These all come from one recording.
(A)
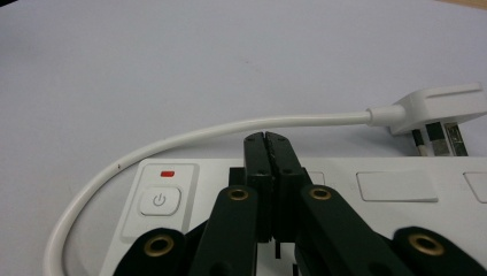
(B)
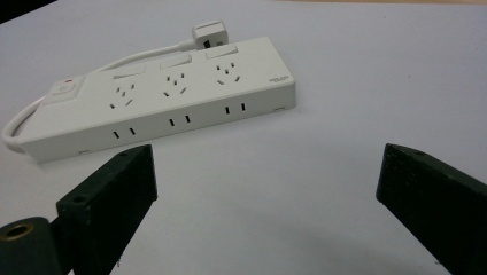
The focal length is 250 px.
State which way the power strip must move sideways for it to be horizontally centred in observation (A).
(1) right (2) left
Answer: 2
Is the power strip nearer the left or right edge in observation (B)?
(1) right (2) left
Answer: 2
